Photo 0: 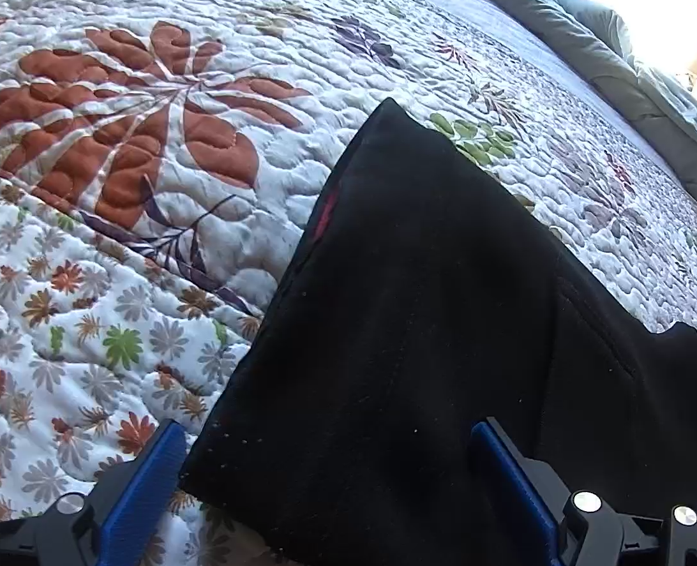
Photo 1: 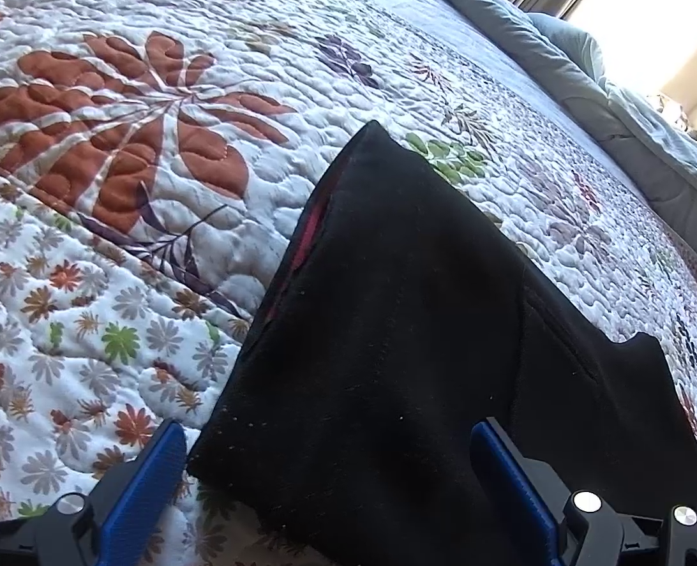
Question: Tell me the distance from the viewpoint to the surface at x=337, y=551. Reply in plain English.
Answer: It's roughly 3.3 in from the lens.

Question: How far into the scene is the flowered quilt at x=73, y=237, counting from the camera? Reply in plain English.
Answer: 4.9 in from the camera.

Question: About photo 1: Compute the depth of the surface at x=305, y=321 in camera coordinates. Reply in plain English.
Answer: Depth: 3.9 in.

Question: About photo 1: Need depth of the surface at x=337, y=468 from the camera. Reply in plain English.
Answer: It's about 3.5 in away.

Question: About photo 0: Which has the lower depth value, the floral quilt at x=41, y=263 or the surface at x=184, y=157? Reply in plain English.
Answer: Should be the floral quilt at x=41, y=263.

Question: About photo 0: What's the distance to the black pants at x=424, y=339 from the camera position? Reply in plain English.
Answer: 4.2 in, roughly.

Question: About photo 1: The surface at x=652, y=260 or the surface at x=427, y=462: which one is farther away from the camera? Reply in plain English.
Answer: The surface at x=652, y=260, by depth.

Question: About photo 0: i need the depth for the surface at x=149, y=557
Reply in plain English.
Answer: Around 3.2 in.

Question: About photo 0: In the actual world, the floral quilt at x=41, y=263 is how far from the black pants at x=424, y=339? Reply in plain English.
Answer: It's about 5.3 in.

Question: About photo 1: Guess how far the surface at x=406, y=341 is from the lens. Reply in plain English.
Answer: The depth is 4.6 in.

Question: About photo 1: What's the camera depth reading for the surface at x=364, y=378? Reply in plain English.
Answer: It's about 4.0 in away.

